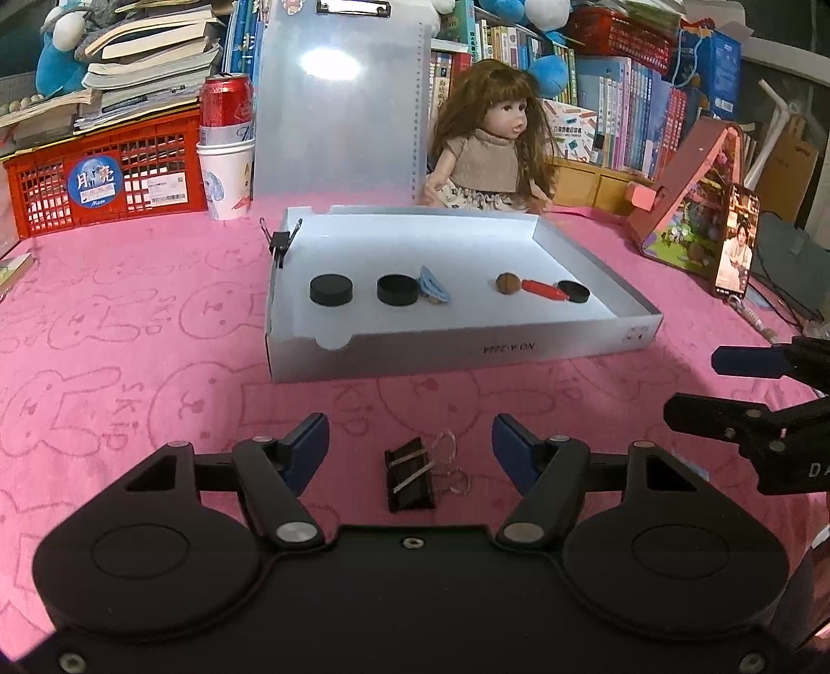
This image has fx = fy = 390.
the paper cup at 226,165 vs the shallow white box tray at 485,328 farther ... The paper cup.
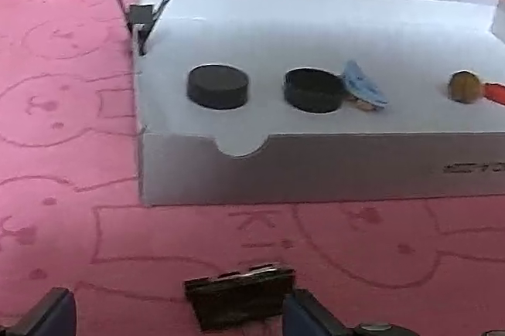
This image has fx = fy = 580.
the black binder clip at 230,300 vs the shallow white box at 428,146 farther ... The shallow white box.
